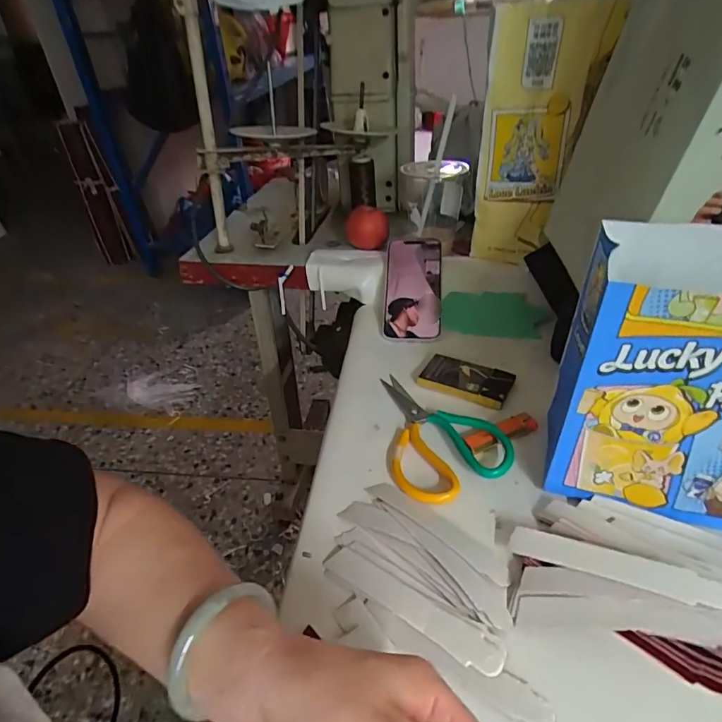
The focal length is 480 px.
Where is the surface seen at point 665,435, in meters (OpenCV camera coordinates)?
(0.230, 0.057, 0.356)

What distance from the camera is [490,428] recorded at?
473 millimetres

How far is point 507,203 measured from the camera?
0.604m

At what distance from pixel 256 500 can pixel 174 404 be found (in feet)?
1.941

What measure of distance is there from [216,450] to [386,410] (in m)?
1.098

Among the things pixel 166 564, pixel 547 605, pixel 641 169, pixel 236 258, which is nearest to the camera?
pixel 166 564

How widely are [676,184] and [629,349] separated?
14.1cm

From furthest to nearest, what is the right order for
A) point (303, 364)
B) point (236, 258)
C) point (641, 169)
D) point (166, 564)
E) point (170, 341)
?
point (170, 341) > point (303, 364) > point (236, 258) > point (641, 169) > point (166, 564)

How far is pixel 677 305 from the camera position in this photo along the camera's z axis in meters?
0.295

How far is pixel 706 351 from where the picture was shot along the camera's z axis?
308 millimetres

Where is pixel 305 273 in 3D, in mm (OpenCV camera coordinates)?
(-84, -132, 736)

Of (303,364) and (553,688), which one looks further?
(303,364)

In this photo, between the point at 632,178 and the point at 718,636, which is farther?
the point at 632,178

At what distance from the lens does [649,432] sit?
0.359 metres

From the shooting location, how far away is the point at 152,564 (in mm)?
299

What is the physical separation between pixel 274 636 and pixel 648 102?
0.439 metres

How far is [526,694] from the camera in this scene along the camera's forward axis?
0.301m

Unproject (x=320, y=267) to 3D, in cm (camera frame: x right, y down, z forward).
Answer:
(-6.0, -13.8, 72.3)

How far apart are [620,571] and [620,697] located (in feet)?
0.258

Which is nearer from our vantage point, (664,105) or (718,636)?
(718,636)

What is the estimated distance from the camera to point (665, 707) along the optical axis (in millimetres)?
287

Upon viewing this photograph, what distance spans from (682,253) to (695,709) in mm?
321

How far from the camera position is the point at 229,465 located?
146.6 centimetres
